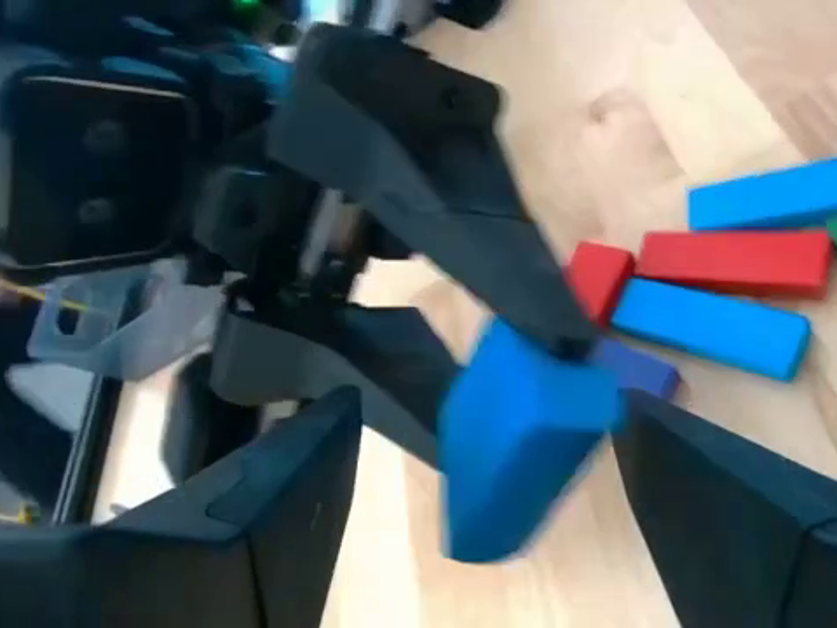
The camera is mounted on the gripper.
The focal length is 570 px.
Suppose a fan blew on the red block seen at (733, 262) from the side that faces the centre of the picture. Which way would it get pushed, right or left?
A: right
B: left
A

Is `depth(the blue square block seen at (530, 410)) - depth(the red block seen at (733, 262))` negative or positive?
A: negative
B: positive
A

Would the blue square block seen at (530, 410) lead if the red block seen at (733, 262) and the blue square block seen at (530, 410) got reeled in toward the camera together?
A: yes
B: no
A

Does the red block seen at (733, 262) fall inside the right half of the frame?
A: yes
B: no
A

